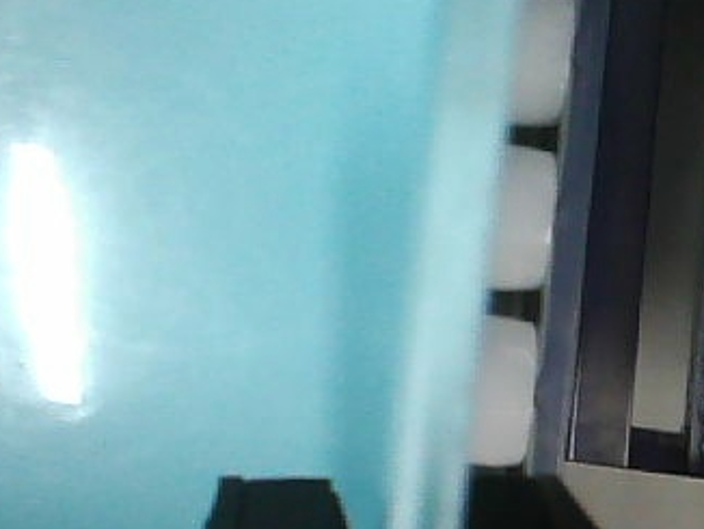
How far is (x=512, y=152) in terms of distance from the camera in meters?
0.27

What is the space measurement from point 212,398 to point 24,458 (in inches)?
1.46

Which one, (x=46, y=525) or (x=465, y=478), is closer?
(x=465, y=478)

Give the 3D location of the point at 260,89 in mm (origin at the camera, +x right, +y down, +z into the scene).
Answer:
(-17, -32, 198)

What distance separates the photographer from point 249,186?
199 millimetres

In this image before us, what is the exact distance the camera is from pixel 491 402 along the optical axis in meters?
0.27

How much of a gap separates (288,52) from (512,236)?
0.09m

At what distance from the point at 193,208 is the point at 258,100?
0.076ft

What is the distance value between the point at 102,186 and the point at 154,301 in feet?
0.08

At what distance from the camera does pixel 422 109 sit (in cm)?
19.8

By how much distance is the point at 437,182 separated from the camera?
10.3cm

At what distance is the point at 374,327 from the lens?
0.20 meters

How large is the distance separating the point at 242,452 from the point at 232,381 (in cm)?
1.3

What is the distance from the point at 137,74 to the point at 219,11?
0.74 inches

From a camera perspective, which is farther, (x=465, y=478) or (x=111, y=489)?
(x=111, y=489)

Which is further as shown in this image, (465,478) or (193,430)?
(193,430)

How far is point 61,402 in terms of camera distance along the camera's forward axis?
201 millimetres

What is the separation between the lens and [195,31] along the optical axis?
19.6 cm

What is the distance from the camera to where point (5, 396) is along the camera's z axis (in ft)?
0.66

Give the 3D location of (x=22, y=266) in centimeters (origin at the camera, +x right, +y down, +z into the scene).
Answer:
(-6.0, 0.0, 19.9)

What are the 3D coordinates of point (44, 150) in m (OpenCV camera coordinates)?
(-0.056, -0.021, 0.198)
